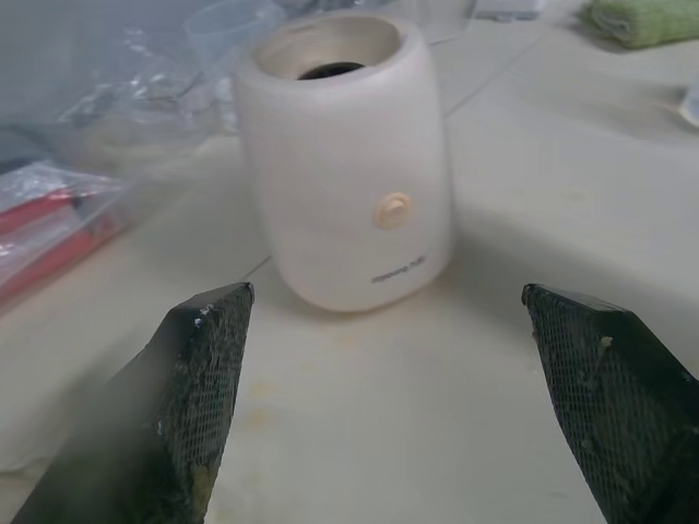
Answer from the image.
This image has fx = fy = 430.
Query: Would you say pixel x=354, y=35 lies more than 100 millimeters from where the camera is?
a. Yes
b. No
Result: a
Query: Depth check: which is nearer the camera, pixel x=87, y=130 or pixel x=588, y=19?
a. pixel x=87, y=130
b. pixel x=588, y=19
Result: a
Query: How far from the camera would you say pixel x=414, y=48 is?
a. 207 millimeters
b. 349 millimeters
Result: a
Query: How far does pixel x=370, y=197 lie from the point of view of this shot?
a. 336 millimeters
b. 153 millimeters
c. 227 millimeters
Result: c
